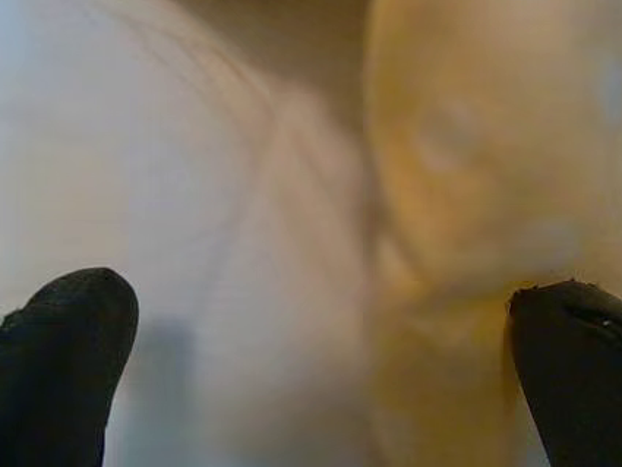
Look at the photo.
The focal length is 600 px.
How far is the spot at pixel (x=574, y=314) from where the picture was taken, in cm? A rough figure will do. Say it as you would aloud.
Eight centimetres.
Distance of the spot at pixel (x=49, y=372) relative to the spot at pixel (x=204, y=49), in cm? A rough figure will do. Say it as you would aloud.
Thirteen centimetres.
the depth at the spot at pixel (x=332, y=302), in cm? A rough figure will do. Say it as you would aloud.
Fifteen centimetres.
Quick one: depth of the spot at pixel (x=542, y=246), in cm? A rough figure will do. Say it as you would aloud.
Nine centimetres.
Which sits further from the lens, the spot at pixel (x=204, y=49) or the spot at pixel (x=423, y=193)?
The spot at pixel (x=204, y=49).
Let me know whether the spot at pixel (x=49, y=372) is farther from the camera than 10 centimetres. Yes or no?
No.
